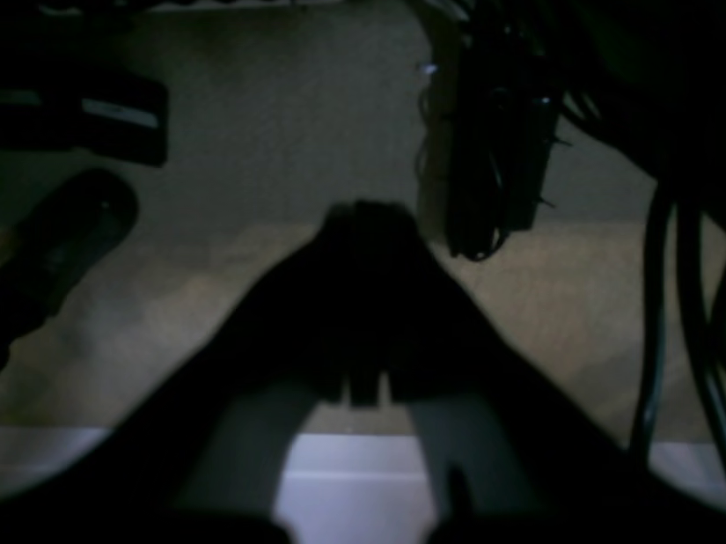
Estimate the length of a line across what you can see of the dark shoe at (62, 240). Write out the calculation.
Real size ≈ 23.3 cm
Edges: (5, 304), (119, 179)
Apparent size = √((119 − 5)² + (304 − 179)²) = 169 px
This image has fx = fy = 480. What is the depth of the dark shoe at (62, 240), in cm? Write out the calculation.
Depth = focal length × real size / apparent size = 480 × 23.3 / 169 = 66.2 cm
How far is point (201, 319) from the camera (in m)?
0.88
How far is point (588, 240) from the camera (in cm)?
76.5
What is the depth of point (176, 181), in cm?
70.5
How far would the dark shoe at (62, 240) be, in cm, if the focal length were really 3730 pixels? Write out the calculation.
Depth = focal length × real size / apparent size = 3730 × 23.3 / 169 = 514.3 cm
